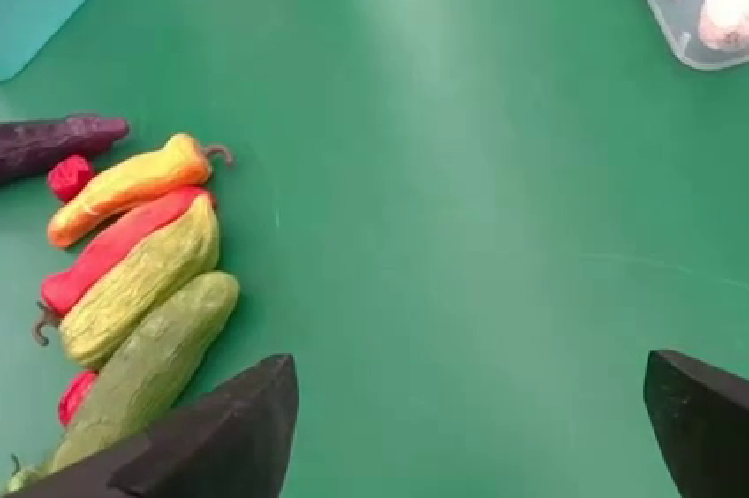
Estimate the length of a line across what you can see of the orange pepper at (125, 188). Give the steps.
True size ~ 12.2 cm
Edges: (47, 224), (205, 152)
Size in pixels = sqrt((205 - 47)**2 + (224 - 152)**2) = 174 px
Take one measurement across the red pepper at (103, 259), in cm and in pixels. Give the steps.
True size ~ 12.0 cm
Edges: (43, 313), (184, 189)
Size in pixels = sqrt((184 - 43)**2 + (313 - 189)**2) = 188 px
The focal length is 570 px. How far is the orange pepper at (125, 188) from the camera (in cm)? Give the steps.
Distance from the camera = focal length * true size / size in pixels = 570 * 12.2 / 174 = 40.0 cm
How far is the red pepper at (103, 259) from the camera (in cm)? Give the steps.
Distance from the camera = focal length * true size / size in pixels = 570 * 12.0 / 188 = 36.4 cm
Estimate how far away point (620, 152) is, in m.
0.385
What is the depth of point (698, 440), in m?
0.088
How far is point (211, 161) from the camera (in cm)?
42.2
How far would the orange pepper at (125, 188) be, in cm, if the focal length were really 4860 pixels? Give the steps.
Distance from the camera = focal length * true size / size in pixels = 4860 * 12.2 / 174 = 340.8 cm
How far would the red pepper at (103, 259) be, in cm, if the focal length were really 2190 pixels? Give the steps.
Distance from the camera = focal length * true size / size in pixels = 2190 * 12.0 / 188 = 139.8 cm
